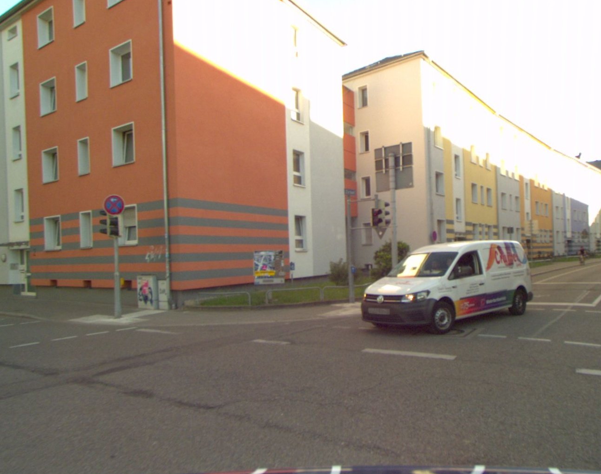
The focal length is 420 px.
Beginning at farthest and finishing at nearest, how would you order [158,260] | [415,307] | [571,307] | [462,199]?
[462,199] > [158,260] > [571,307] > [415,307]

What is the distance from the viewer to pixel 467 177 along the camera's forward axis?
89.8 ft

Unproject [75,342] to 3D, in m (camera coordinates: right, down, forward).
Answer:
(-4.81, 2.32, 9.60)

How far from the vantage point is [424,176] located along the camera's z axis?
74.7 feet

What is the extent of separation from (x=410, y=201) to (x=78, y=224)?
15.9m

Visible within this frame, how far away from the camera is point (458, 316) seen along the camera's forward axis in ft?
25.6

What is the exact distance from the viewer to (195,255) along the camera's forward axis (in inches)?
539

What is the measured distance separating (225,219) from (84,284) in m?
6.25

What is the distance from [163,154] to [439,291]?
9550 millimetres

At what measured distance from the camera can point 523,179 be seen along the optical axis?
3666 centimetres

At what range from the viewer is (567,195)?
47.0 meters

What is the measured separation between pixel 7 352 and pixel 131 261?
6.02 metres

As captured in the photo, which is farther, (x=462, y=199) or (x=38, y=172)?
(x=462, y=199)

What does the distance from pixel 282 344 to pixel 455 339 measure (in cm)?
332

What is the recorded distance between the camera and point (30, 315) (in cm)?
1476

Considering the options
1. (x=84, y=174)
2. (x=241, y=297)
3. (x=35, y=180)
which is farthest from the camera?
(x=35, y=180)

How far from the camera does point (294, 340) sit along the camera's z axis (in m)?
8.63

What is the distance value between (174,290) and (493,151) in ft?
89.5

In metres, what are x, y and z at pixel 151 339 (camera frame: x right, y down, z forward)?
(-3.26, 2.29, 9.69)

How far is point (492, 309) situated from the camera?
28.1 ft

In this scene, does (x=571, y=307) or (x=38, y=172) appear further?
(x=38, y=172)

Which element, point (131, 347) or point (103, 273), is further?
point (103, 273)

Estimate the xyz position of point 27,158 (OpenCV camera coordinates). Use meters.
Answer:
(-11.32, -3.25, 19.12)
